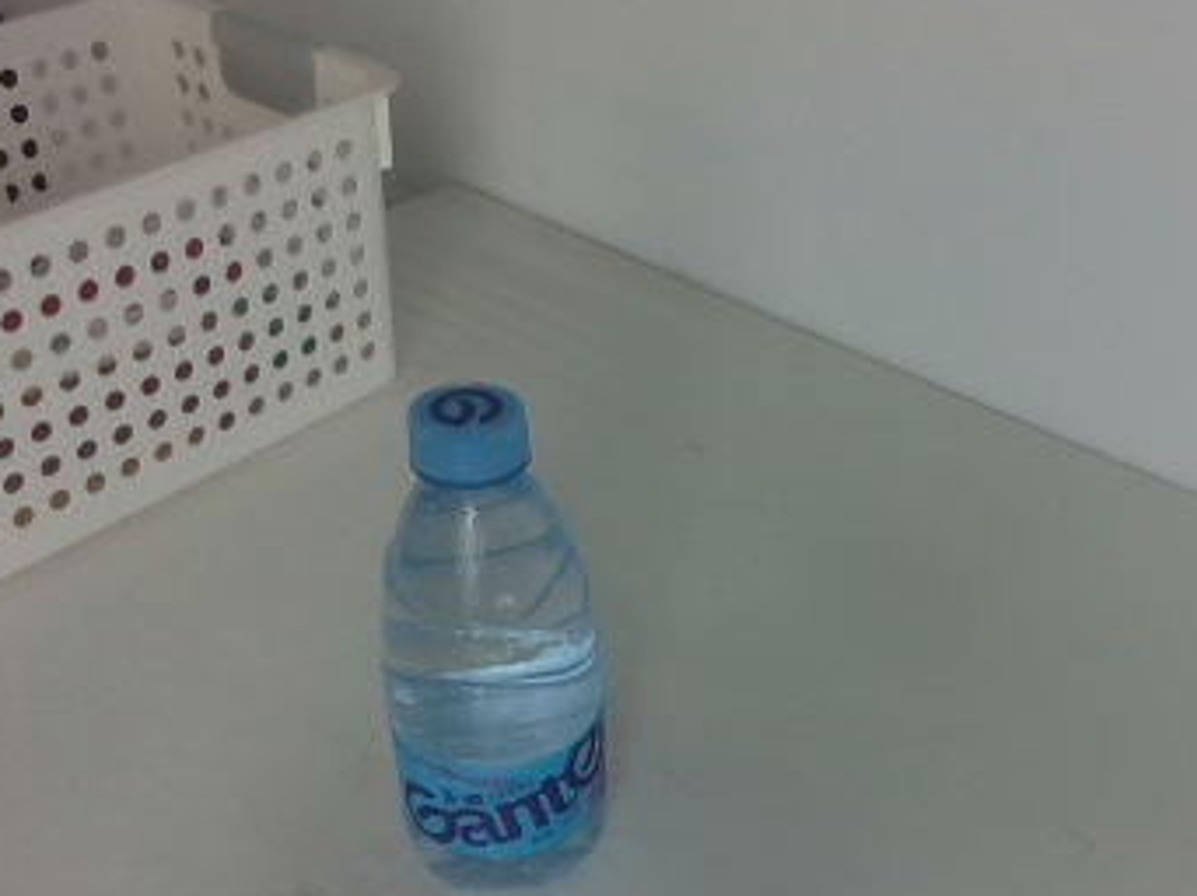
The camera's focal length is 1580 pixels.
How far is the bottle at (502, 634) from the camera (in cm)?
44.3
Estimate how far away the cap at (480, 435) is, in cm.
41.2
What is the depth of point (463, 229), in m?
0.898
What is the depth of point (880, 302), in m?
0.755
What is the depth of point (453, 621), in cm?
43.2
